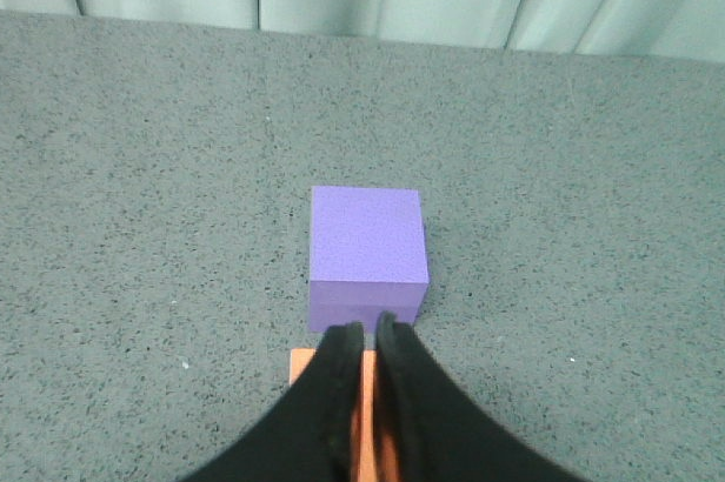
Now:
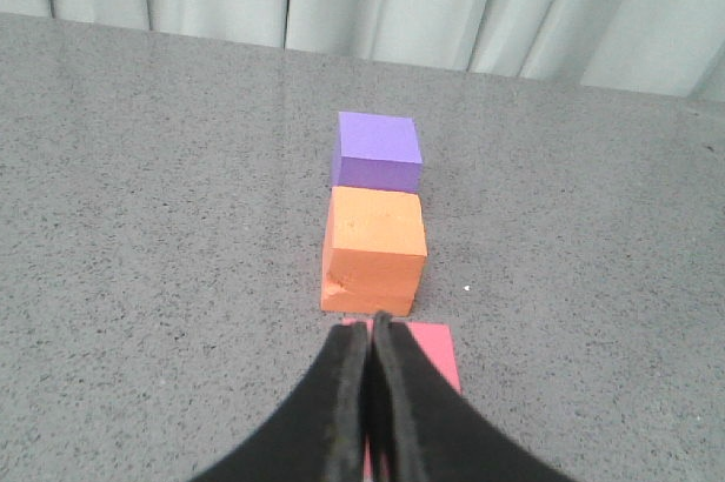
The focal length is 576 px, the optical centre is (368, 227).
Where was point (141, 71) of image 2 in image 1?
[63, 87]
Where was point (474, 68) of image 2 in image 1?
[516, 43]
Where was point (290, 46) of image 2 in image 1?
[265, 26]
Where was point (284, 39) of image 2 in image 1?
[257, 16]
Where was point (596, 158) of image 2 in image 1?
[678, 189]
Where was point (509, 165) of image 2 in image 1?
[558, 212]
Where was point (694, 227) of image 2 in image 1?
out of view
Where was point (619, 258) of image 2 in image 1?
[709, 372]
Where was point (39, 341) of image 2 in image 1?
out of view
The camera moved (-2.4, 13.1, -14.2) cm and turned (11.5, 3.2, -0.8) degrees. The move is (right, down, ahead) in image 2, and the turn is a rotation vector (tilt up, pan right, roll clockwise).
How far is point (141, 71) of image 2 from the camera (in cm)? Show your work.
Same point in image 1: (63, 87)
Lens distortion: small
Without the rotation = (63, 87) rotated by (-11.5, -3.2, 0.8) degrees = (31, 198)
Shift in y = 198 − 71 = 127 px
Pixels from centre = 198 − 227 = -29 px
Depth = (focal length × move down − pixels from centre × move ahead) / shift = (576 × 13.1 − (-29) × (-14.2)) / 127 = (7545.6 − 411.8) / 127 = 7133.8 / 127 = 56.2 cm
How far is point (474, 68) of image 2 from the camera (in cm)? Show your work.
Same point in image 1: (516, 43)
Lens distortion: small
Without the rotation = (516, 43) rotated by (-11.5, -3.2, 0.8) degrees = (478, 167)
Shift in y = 167 − 68 = 99 px
Pixels from centre = 167 − 227 = -60 px
Depth = (focal length × move down − pixels from centre × move ahead) / shift = (576 × 13.1 − (-60) × (-14.2)) / 99 = (7545.6 − 852) / 99 = 6693.6 / 99 = 67.6 cm
